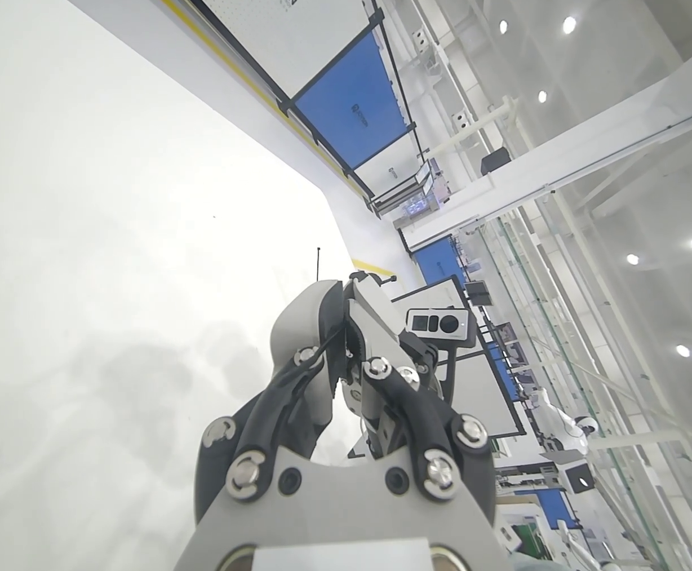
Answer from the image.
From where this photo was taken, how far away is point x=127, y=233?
It's roughly 0.2 metres from the lens.
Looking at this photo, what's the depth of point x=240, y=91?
1.8 metres from the camera.
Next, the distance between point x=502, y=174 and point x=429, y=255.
Roughly 1.5 metres in a straight line.
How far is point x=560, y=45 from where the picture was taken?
3.2 metres or so.
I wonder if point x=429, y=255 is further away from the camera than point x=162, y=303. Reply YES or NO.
YES
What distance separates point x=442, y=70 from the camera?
Maybe 4.2 metres.
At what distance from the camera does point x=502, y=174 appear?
Close to 3.6 metres.
